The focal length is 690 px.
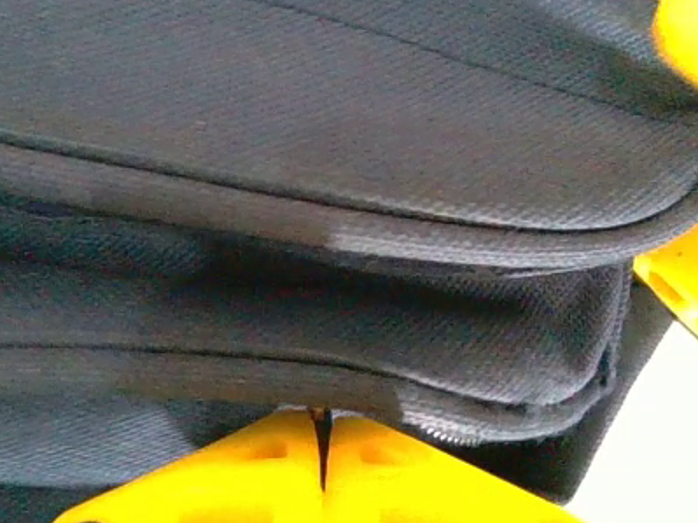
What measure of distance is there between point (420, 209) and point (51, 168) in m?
0.040

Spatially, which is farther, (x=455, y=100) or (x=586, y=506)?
(x=586, y=506)

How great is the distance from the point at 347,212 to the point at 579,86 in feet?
0.121

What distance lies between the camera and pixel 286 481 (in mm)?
73

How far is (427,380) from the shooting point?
0.287 ft

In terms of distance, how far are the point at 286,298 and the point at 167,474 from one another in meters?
0.027

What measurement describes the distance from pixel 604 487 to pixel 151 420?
0.600ft

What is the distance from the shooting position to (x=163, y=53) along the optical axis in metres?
0.074

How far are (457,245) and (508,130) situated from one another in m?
0.017

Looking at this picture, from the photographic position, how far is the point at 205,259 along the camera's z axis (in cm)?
8.6

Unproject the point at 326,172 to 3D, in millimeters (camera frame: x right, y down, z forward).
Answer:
(-3, -10, 77)

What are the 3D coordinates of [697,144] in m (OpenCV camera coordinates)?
(0.045, -0.015, 0.090)

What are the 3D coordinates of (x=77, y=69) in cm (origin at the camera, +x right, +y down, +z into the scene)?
(-2.9, -2.0, 7.0)

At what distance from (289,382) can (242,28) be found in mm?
42

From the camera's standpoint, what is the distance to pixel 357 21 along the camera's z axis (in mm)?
81

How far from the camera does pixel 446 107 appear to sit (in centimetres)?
8.3

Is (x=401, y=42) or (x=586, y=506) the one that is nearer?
(x=401, y=42)

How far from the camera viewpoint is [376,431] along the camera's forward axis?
0.282 feet

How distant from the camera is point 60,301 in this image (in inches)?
3.12

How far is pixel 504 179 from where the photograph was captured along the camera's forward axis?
8.2cm
